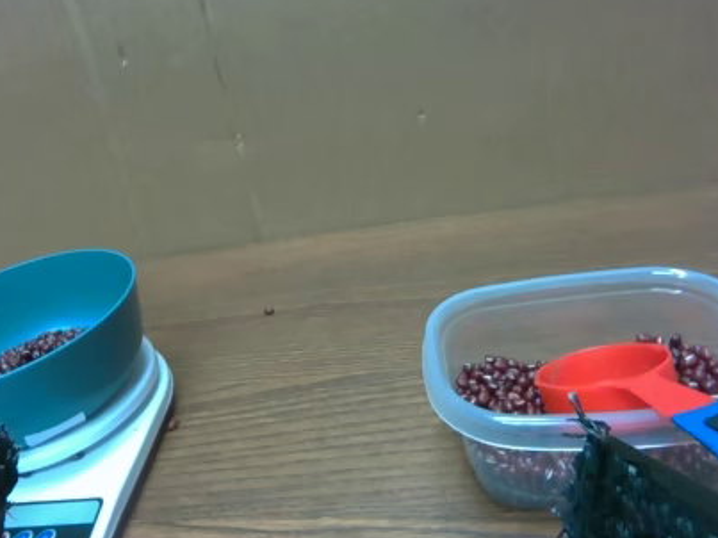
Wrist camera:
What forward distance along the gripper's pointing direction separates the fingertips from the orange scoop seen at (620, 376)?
15.4 cm
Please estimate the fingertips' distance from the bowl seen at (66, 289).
40.1 cm
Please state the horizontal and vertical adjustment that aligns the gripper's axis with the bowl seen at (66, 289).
left by 18.4 cm / down by 14.5 cm
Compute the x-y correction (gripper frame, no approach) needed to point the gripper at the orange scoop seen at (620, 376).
right by 15.3 cm / down by 9.8 cm
